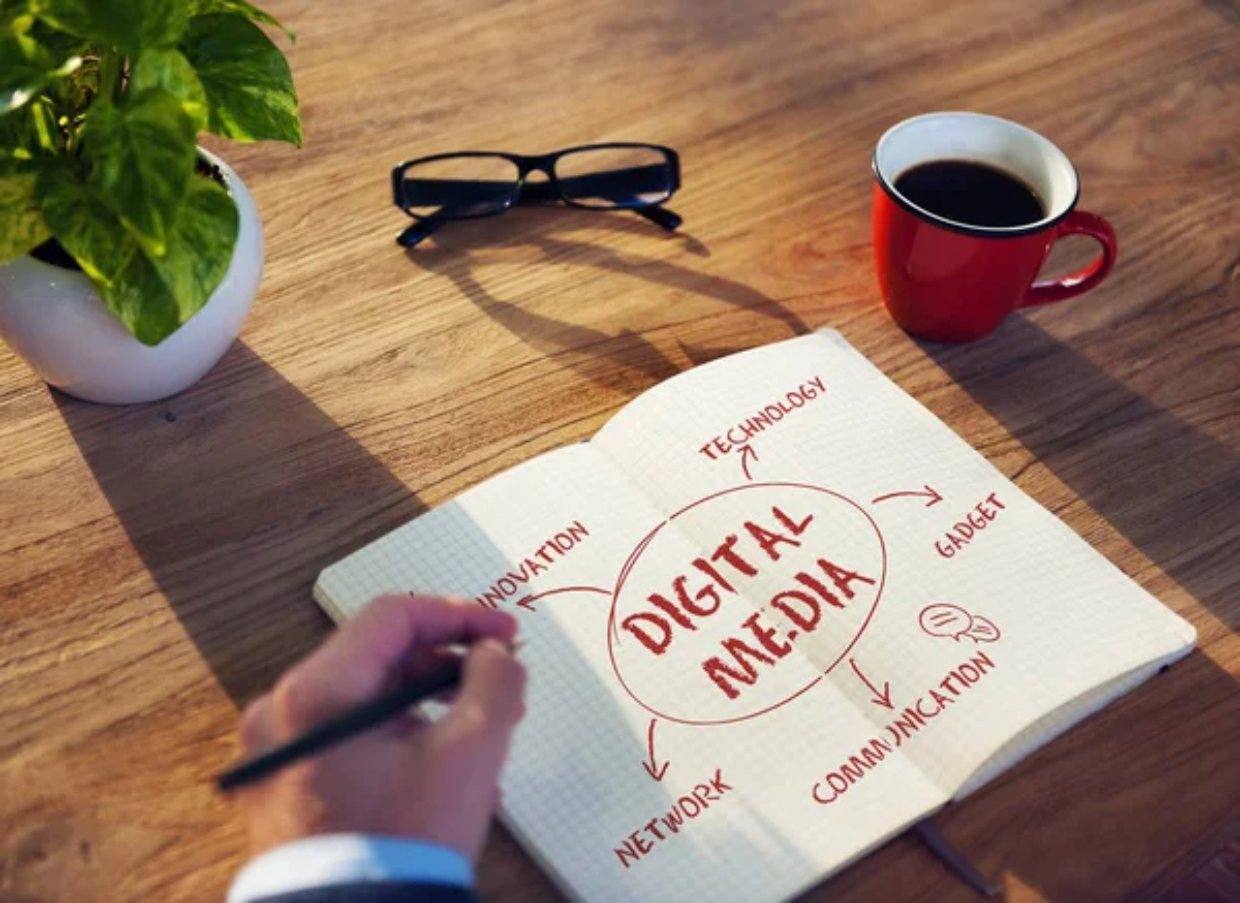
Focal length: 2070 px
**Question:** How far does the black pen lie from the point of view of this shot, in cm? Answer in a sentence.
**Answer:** The depth is 65.4 cm.

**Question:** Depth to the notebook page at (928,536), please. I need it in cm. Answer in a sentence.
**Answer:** The notebook page at (928,536) sits about 81.3 cm away.

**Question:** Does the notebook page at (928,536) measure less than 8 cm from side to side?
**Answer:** no

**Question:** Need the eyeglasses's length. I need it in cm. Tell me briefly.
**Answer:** Probably 13.1 cm.

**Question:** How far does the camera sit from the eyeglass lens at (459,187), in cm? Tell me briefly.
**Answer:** Estimated at 94.2 cm.

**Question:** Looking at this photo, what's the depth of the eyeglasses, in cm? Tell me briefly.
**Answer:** Estimated at 94.8 cm.

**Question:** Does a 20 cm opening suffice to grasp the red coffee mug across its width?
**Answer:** yes

